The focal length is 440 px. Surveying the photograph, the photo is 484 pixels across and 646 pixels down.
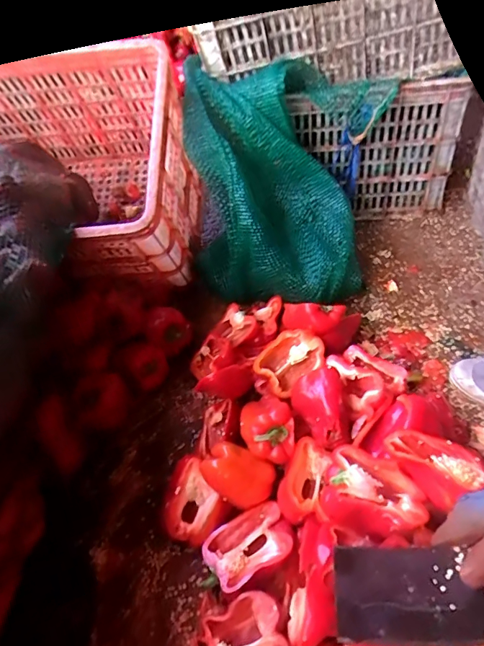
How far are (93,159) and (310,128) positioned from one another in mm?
506

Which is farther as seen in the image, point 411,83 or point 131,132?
point 131,132

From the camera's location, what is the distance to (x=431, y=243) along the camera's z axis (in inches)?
36.07

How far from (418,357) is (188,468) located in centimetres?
41.4

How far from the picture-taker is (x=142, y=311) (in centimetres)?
78.3

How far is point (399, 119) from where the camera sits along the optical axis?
0.819 metres

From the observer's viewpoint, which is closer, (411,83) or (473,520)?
(473,520)

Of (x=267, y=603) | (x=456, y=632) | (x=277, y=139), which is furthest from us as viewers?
(x=277, y=139)

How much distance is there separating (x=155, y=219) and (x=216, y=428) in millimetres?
328

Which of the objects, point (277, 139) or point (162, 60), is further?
point (277, 139)

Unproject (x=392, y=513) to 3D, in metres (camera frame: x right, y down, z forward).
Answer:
(0.155, 0.196, 0.454)

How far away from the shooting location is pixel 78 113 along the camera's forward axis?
87.7 cm

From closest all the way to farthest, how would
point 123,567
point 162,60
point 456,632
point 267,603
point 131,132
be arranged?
point 456,632, point 267,603, point 123,567, point 162,60, point 131,132

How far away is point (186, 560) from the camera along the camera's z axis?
21.72 inches

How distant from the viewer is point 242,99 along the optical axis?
2.528 ft

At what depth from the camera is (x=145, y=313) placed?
2.572ft

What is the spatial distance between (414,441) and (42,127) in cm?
85.4

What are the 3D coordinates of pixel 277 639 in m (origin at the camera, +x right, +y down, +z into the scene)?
(0.036, 0.319, 0.445)

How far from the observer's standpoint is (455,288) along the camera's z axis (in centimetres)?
82.8

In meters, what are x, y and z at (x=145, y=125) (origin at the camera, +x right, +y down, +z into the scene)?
(-0.214, -0.441, 0.983)

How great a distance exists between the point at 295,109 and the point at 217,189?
0.206 metres

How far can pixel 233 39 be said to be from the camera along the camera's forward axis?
0.778 meters

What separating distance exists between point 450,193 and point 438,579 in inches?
33.31
